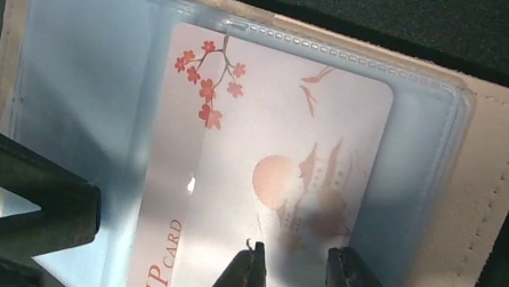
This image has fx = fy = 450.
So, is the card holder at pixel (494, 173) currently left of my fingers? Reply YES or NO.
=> NO
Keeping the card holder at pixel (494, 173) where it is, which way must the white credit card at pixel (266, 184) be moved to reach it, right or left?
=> right
